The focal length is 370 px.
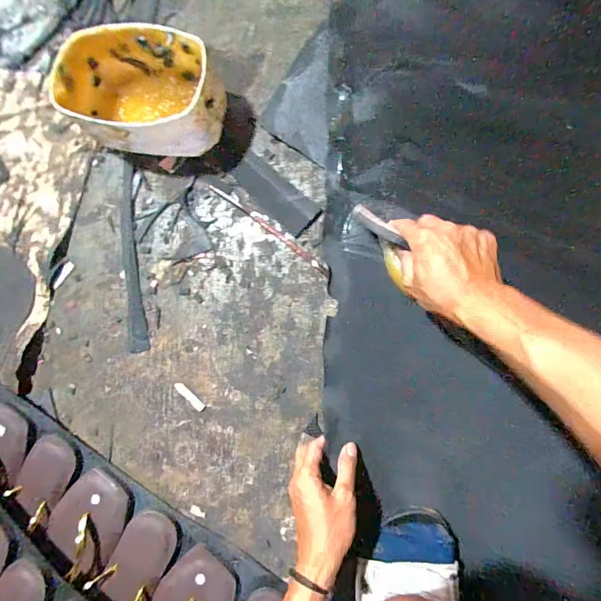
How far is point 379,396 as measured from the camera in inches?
17.97

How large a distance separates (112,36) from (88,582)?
2.225 ft

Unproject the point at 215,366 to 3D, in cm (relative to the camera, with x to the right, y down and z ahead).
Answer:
(-11.6, 8.9, 49.6)

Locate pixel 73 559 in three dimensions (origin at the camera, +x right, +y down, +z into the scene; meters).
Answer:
(-0.283, 0.323, 0.456)

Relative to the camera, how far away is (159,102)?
0.509 meters

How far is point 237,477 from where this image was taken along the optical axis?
19.03 inches

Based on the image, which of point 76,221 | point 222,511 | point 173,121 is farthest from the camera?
point 76,221

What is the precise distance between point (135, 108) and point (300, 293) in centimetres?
34.3

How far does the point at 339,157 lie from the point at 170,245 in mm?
259

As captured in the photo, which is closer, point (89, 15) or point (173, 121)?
point (173, 121)

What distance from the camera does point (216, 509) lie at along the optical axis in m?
0.486

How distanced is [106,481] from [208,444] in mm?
150

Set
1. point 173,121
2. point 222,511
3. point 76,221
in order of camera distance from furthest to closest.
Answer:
point 76,221 → point 222,511 → point 173,121

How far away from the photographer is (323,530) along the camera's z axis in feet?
1.191

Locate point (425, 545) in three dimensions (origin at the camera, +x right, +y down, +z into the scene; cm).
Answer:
(14.2, 27.7, 41.3)

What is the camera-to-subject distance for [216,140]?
483 mm

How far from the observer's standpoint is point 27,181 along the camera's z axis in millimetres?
539

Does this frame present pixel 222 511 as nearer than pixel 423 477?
No

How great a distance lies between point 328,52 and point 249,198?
219 millimetres

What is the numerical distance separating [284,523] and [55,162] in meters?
0.597

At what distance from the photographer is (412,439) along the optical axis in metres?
0.444

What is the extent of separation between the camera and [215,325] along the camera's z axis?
501mm

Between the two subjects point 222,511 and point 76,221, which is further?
point 76,221
